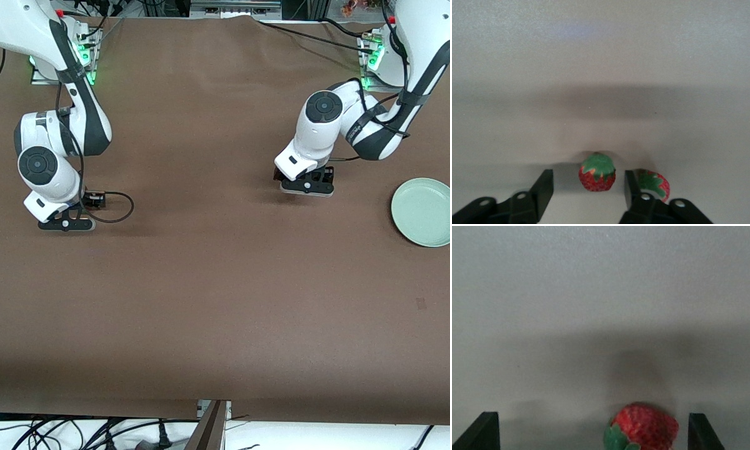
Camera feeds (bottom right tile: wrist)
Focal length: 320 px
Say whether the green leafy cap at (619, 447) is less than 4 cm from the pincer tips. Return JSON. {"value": true}
